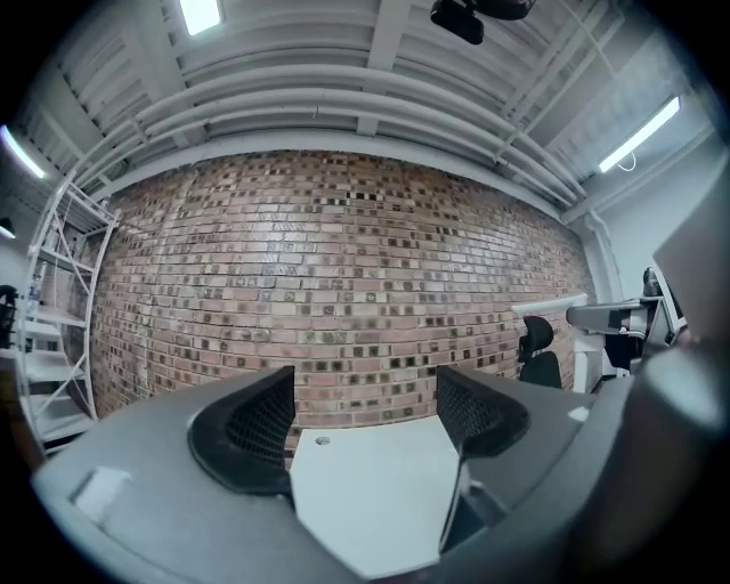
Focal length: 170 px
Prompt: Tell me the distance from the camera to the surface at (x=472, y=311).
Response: 0.855 m.

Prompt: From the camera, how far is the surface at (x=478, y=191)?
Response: 1.144 m.

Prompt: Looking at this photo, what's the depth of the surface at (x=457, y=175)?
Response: 1.140 m.

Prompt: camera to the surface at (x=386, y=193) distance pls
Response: 0.948 m.

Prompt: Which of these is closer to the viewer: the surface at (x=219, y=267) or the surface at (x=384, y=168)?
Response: The surface at (x=219, y=267).

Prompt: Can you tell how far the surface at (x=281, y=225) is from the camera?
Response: 0.787 m.

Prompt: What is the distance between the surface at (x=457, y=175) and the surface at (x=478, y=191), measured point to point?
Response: 0.213 m.

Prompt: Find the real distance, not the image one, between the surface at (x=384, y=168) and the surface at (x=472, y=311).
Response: 1.052 m.

